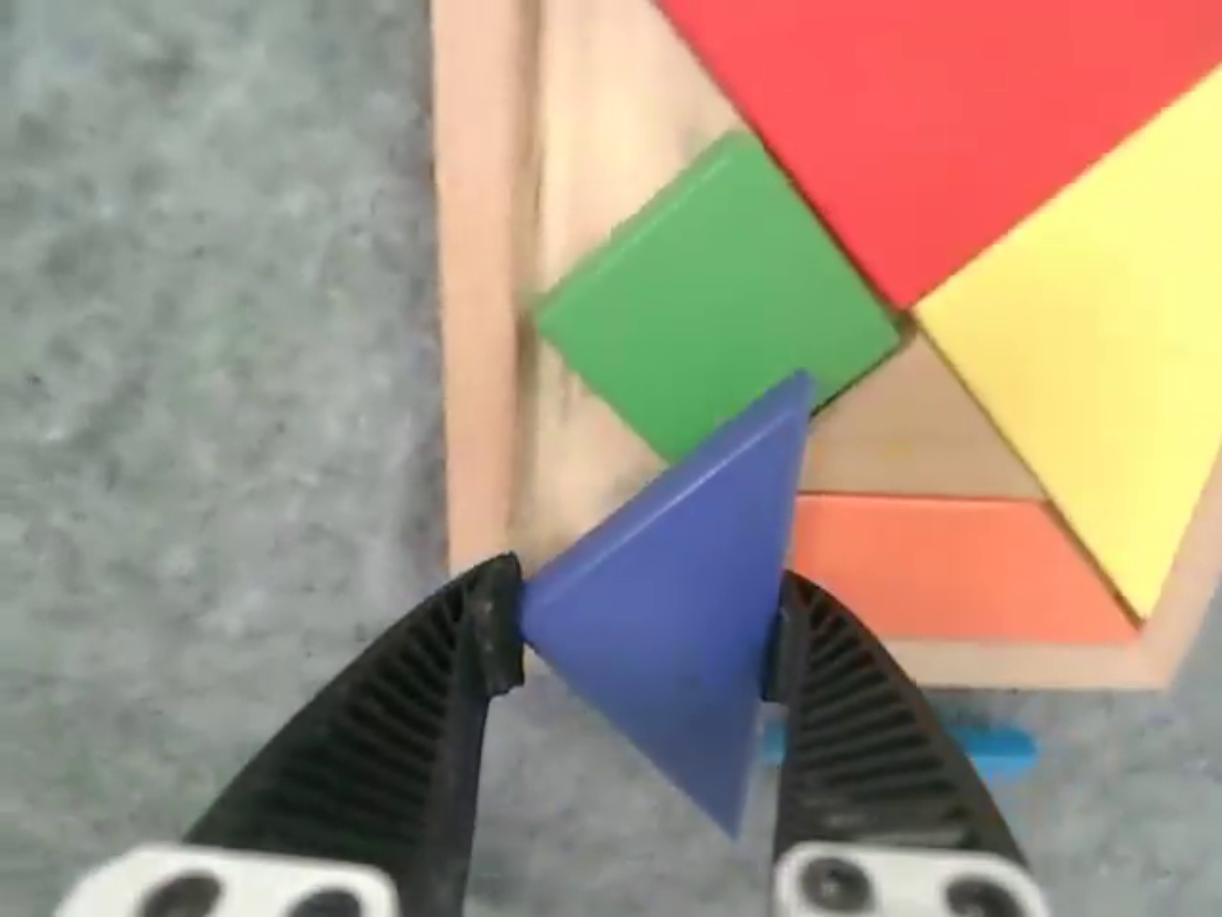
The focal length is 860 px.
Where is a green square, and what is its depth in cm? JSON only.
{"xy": [715, 298], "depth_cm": 11.7}
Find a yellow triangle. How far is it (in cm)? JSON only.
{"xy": [1100, 363], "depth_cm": 12.4}
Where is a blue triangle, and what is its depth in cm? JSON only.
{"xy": [680, 591], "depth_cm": 11.5}
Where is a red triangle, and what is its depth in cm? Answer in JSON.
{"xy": [953, 113], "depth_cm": 10.7}
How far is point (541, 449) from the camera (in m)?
0.134
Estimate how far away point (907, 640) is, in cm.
14.8
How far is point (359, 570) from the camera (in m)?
0.147
